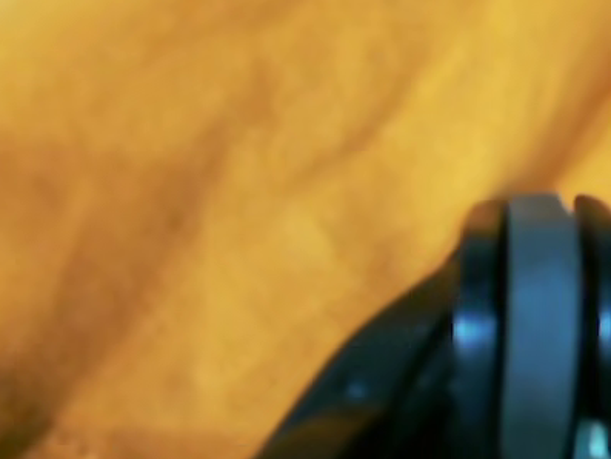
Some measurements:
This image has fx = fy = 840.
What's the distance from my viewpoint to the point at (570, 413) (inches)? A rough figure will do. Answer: 4in
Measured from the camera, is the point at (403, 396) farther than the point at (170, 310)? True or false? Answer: false
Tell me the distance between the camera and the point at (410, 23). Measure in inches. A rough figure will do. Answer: 5in
